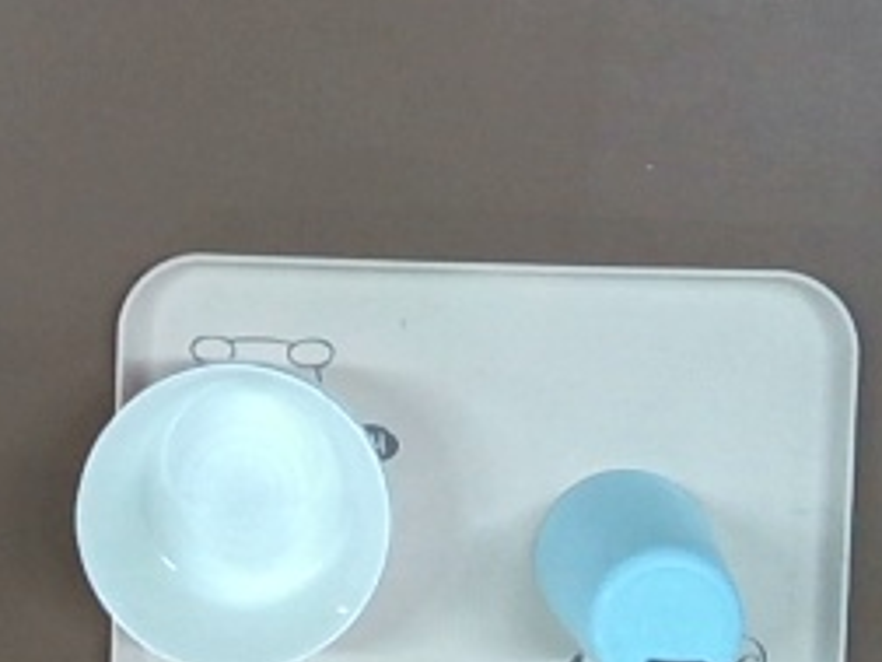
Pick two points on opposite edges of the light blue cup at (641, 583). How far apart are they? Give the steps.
Physical span ≈ 6.8 cm
Opposite edges: (556, 617), (719, 552)
Span in pixels = √((719 − 556)² + (617 − 552)²) = 175 px
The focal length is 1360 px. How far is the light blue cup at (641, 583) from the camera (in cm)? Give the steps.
Depth = focal length × physical span / span in pixels = 1360 × 6.8 / 175 = 52.8 cm
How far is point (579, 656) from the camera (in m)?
0.570
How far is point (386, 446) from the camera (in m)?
0.569
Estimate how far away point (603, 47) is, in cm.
56.4
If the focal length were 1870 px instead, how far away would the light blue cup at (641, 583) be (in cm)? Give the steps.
Depth = focal length × physical span / span in pixels = 1870 × 6.8 / 175 = 72.7 cm
